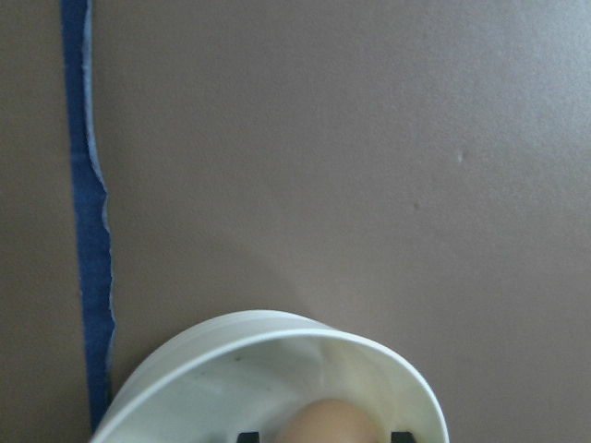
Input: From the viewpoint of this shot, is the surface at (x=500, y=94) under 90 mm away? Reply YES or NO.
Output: NO.
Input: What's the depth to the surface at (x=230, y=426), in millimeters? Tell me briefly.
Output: I'd say 166 mm.
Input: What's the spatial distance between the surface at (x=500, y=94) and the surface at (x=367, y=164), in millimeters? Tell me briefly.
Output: My estimate is 69 mm.
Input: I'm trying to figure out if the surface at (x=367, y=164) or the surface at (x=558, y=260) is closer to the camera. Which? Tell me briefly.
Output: The nearer one is the surface at (x=367, y=164).
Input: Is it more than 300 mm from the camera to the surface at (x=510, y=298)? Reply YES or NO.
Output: NO.
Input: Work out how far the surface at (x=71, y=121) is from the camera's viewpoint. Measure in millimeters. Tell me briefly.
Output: 128 mm or so.
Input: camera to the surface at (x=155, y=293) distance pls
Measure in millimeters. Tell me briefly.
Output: Roughly 146 mm from the viewpoint.
